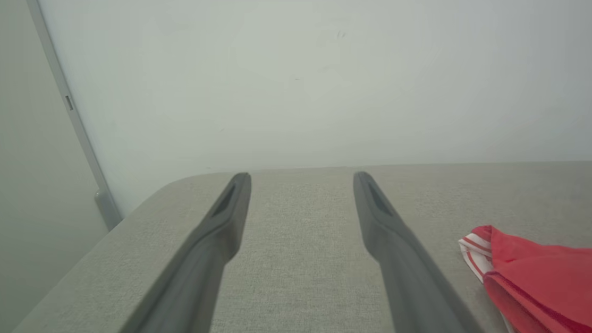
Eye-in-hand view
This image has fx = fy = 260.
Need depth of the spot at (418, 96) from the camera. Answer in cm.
61.8 centimeters
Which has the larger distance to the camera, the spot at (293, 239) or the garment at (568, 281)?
The spot at (293, 239)
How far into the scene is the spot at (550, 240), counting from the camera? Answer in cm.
28.0 centimeters
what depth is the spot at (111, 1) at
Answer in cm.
60.4 centimeters
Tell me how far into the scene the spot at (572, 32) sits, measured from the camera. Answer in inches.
20.4 inches
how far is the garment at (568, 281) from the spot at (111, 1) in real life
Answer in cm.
91.7 centimeters
